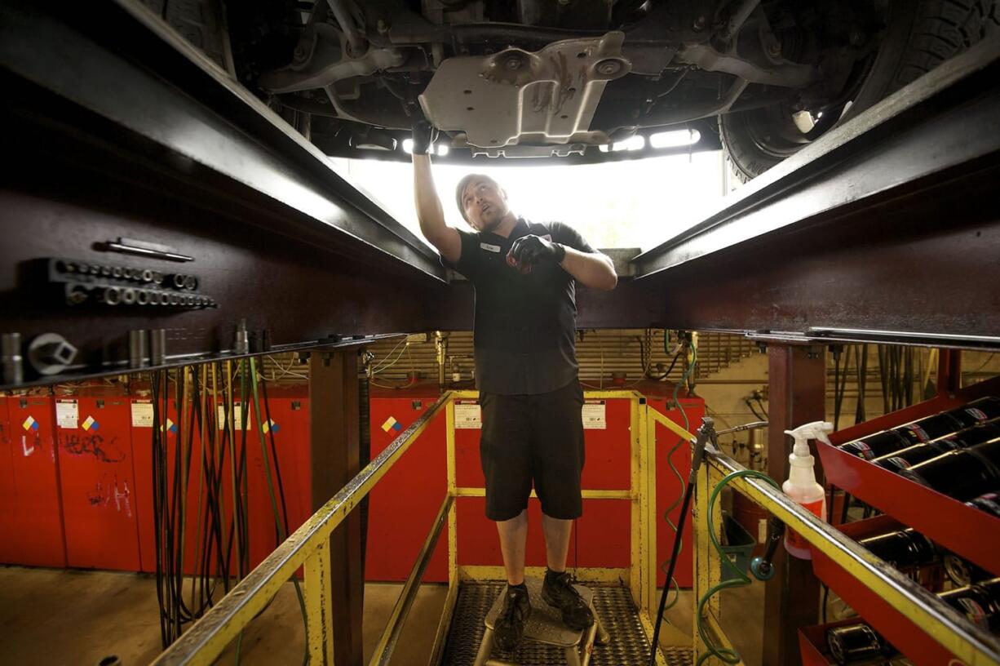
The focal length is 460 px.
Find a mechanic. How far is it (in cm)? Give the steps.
Position in the image: (521, 373)
Edges: (425, 121), (569, 625)
Apparent span = √((569 - 425)² + (625 - 121)²) = 524 px
Actual span ≈ 183.1 cm
Depth = focal length × actual span / apparent span = 460 × 183.1 / 524 = 160.7 cm
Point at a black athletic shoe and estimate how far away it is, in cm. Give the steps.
Position in the image: (512, 617)
Edges: (504, 650), (522, 584)
Apparent span = √((522 - 504)² + (650 - 584)²) = 68 px
Actual span ≈ 24.5 cm
Depth = focal length × actual span / apparent span = 460 × 24.5 / 68 = 165.7 cm
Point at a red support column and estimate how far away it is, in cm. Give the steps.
Position in the image: (330, 481)
Edges: (327, 352), (351, 664)
Apparent span = √((351 - 327)² + (664 - 352)²) = 313 px
Actual span ≈ 99.1 cm
Depth = focal length × actual span / apparent span = 460 × 99.1 / 313 = 145.6 cm
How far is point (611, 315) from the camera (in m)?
2.111
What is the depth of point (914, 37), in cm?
112.1
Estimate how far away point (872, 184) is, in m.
0.832
